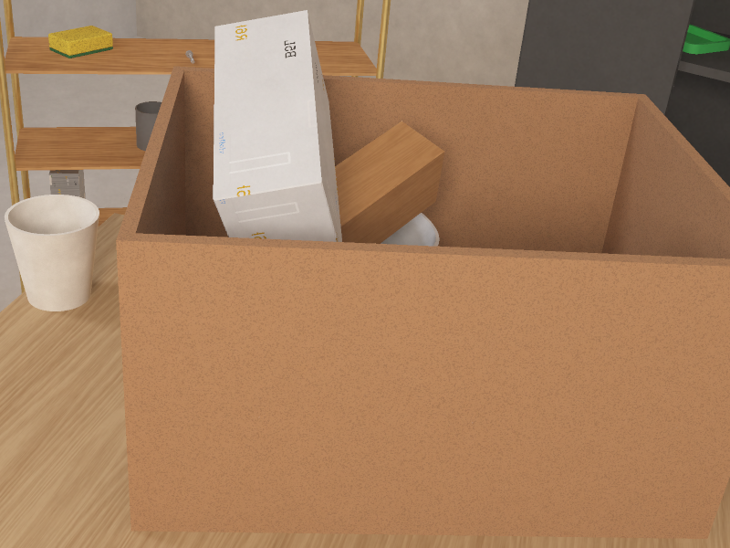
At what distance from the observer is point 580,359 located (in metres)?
0.595

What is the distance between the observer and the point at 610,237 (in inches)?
34.40

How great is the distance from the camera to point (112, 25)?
4.164 metres

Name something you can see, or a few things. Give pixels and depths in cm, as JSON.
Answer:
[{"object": "box", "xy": [273, 132], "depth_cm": 61.0}]

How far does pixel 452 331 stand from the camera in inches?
22.75

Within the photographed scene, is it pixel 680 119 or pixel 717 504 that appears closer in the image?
pixel 717 504

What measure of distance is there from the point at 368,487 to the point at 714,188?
316mm

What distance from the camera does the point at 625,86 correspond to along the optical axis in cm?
166.9

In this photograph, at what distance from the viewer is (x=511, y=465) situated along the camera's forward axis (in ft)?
2.084

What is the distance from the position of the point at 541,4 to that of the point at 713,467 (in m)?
1.208

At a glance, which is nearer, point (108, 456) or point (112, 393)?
point (108, 456)

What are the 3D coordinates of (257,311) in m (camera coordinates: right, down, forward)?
(-0.062, 0.022, 0.562)

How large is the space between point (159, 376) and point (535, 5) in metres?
1.309

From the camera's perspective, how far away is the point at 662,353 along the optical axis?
1.958 feet

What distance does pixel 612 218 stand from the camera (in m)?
0.871

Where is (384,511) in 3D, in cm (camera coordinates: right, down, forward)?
(1.3, 15.9, 64.9)

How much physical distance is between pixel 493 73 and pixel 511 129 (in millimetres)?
2712
